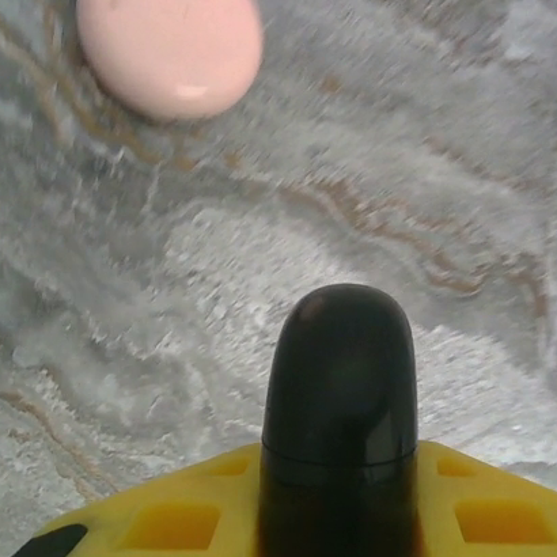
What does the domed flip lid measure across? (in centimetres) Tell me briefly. Around 2.0 cm, I'd say.
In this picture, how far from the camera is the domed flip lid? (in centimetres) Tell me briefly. About 6.5 cm.
